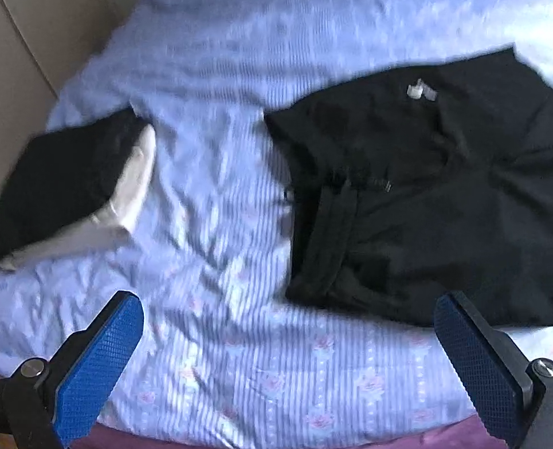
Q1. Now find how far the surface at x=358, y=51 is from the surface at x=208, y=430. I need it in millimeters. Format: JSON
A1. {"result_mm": 668}

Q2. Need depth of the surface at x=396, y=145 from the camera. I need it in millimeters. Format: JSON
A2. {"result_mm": 457}

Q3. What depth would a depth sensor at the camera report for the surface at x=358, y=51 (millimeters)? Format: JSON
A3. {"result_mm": 609}

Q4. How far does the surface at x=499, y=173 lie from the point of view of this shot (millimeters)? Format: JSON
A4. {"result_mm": 397}

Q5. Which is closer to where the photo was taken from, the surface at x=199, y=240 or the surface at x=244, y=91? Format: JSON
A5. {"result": "surface at x=199, y=240"}

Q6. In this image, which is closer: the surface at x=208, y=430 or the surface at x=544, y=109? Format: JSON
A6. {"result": "surface at x=208, y=430"}

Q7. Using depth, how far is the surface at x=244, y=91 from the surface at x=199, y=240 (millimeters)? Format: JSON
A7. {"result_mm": 300}

